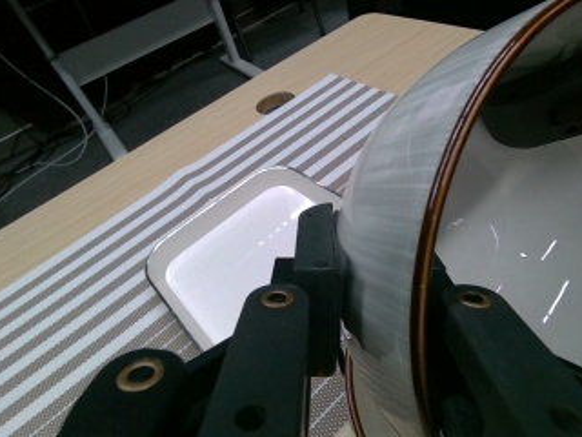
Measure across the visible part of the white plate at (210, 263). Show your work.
Real span ≈ 15.5 cm
Opposite edges: (174, 312), (292, 171)
Span in the image = √((292 - 174)² + (312 - 171)²) = 184 px
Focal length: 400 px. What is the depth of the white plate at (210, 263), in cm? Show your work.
Depth = focal length · real span / span in the image = 400 · 15.5 / 184 = 33.7 cm
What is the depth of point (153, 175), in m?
0.43
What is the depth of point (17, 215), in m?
1.56
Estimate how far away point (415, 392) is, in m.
0.07
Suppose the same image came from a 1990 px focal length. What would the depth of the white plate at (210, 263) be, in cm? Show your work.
Depth = focal length · real span / span in the image = 1990 · 15.5 / 184 = 167.6 cm
